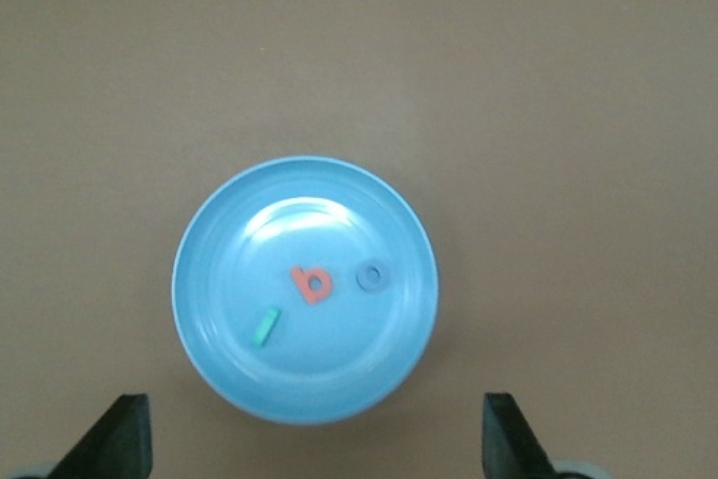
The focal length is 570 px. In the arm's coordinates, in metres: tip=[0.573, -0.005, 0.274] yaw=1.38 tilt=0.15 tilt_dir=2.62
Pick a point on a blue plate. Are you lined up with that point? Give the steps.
Blue plate: pixel (306, 280)
Where the gripper would land: (324, 293)
Gap right in the picture ≈ -0.013 m
Gap up in the picture ≈ 0.011 m
Picture right, in the arm's axes = (cos(yaw), sin(yaw)) = (cos(1.38), sin(1.38)) = (0.190, 0.982)
Picture up, in the arm's axes = (-sin(yaw), cos(yaw)) = (-0.982, 0.190)
Move = gap right · picture right + gap up · picture up = -0.013 · (0.190, 0.982) + 0.011 · (-0.982, 0.190) = (-0.013, -0.011) m
Goal = tip + move = (0.573, -0.005) + (-0.013, -0.011) = (0.560, -0.016) m
Distance to move = √((-0.013)² + (-0.011)²) = 0.017 m
Lined up (within 0.02 m)? 0.017 < 0.02, so yes
